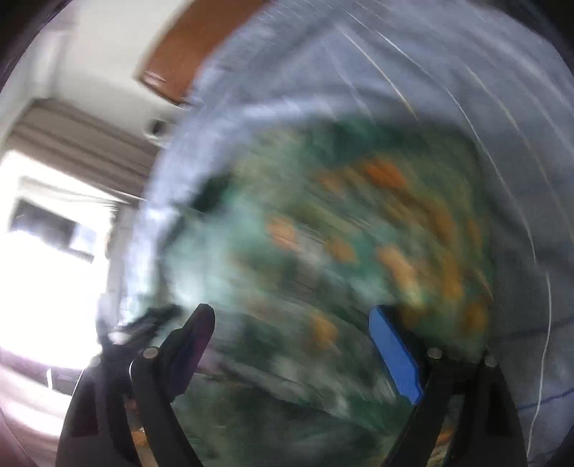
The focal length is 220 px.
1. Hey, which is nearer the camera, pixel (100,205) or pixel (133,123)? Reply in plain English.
Pixel (133,123) is nearer the lens.
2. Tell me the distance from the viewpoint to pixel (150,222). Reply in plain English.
Around 0.63m.
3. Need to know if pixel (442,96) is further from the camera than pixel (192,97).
nope
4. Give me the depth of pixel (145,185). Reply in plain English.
1.85m from the camera.
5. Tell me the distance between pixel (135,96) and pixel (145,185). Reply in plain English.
About 0.94m, straight-line.
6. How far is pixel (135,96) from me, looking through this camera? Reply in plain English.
I'd say 1.33m.
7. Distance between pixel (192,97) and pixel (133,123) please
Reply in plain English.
Approximately 1.22m.
